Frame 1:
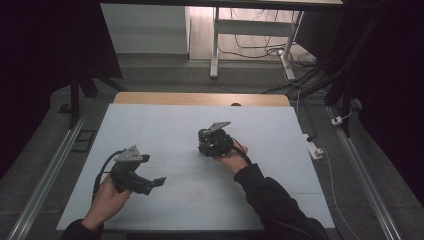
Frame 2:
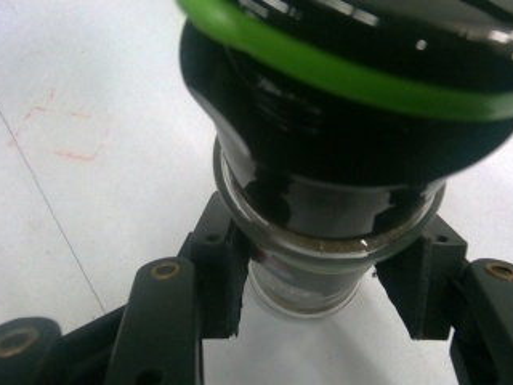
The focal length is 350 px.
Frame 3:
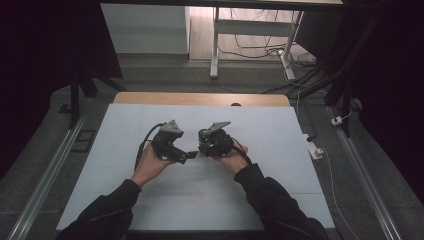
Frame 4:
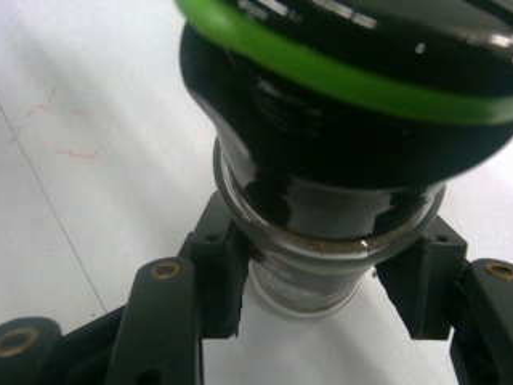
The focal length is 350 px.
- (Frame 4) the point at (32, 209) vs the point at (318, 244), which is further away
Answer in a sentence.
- Of the two, the point at (32, 209) and the point at (318, 244), the farther is the point at (32, 209).
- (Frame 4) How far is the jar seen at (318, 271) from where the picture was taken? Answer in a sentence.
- The camera is separated from the jar seen at (318, 271) by 6.7 cm.
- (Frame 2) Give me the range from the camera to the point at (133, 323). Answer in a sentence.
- The point at (133, 323) has a depth from the camera of 5.4 cm.
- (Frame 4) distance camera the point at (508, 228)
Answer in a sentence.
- From the look of it, the point at (508, 228) is 13.3 cm from the camera.
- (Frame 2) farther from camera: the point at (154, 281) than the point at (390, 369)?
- no
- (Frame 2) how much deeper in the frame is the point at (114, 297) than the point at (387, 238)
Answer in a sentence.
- The distance from the camera to the point at (114, 297) exceeds that to the point at (387, 238) by 6.9 cm.
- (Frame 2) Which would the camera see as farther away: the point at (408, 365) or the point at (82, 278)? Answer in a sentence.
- Between the point at (408, 365) and the point at (82, 278), the greater distance from the camera belongs to the point at (82, 278).
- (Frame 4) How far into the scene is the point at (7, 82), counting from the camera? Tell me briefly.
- The depth of the point at (7, 82) is 18.4 cm.
